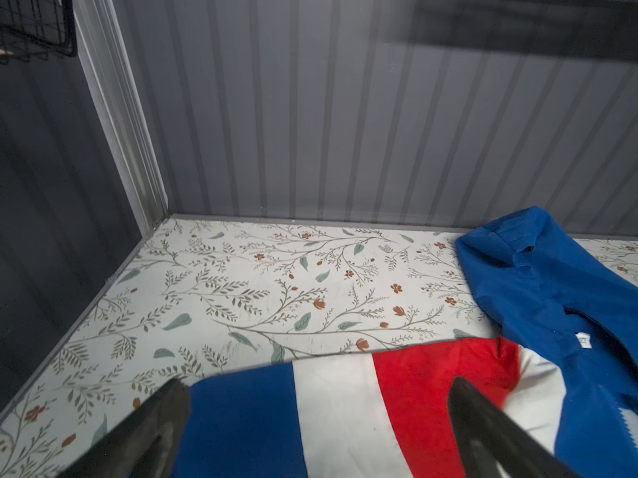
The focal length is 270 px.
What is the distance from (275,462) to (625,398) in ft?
1.19

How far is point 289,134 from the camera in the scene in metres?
0.46

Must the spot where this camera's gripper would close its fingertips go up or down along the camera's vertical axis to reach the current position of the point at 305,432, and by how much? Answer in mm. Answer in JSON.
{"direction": "down", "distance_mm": 115}

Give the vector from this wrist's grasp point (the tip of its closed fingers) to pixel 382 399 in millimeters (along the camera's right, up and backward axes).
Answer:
(65, -101, -175)

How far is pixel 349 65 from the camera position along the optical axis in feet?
1.33

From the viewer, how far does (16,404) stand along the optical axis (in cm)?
25.0

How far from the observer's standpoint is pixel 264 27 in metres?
0.38

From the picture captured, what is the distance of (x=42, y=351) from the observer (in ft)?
1.04

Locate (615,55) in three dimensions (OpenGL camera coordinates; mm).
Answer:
(440, 256, -405)

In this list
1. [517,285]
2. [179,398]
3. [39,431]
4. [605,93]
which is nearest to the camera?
[179,398]

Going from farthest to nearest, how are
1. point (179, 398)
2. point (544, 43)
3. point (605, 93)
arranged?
1. point (605, 93)
2. point (544, 43)
3. point (179, 398)

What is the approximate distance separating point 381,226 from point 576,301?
0.29 meters

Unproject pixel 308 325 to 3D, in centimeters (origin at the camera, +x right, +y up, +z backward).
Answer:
(-1.3, -10.0, -33.3)

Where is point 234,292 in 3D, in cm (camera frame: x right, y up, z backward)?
(-11.6, -6.8, -36.5)

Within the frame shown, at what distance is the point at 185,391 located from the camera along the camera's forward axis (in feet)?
0.31

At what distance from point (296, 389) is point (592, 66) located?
0.60m

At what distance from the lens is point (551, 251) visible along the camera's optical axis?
39.5cm

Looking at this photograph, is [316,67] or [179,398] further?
[316,67]

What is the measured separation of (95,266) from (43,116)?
19.4 cm

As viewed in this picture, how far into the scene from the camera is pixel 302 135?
46.1cm

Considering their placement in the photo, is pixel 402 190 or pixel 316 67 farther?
pixel 402 190

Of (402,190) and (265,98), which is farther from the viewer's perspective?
(402,190)

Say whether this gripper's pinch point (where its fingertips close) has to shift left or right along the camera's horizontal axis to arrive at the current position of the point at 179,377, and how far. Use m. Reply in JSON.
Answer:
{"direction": "left", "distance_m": 0.142}

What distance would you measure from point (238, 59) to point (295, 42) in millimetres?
88

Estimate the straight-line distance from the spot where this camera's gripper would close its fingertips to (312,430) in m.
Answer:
0.19

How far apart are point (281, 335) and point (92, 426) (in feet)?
0.60

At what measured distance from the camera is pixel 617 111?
0.45 meters
